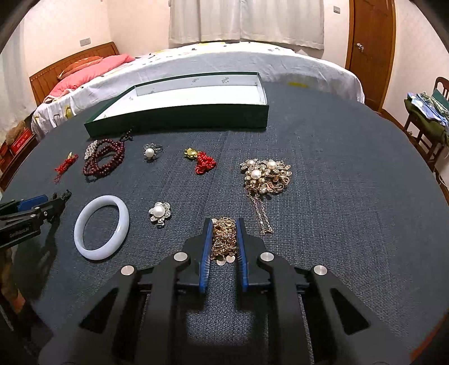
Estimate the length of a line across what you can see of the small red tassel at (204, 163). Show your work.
Real size: about 1.9 cm
Edges: (197, 162), (216, 165)
Apparent size = sqrt((216 - 197)^2 + (165 - 162)^2) = 19 px
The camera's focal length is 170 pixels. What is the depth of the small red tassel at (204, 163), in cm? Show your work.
Distance from the camera = focal length * real size / apparent size = 170 * 1.9 / 19 = 17.0 cm
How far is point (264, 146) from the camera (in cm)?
20.1
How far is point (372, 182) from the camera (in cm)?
15.3
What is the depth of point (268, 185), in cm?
15.0
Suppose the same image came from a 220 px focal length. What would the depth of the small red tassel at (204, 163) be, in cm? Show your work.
Distance from the camera = focal length * real size / apparent size = 220 * 1.9 / 19 = 22.0 cm
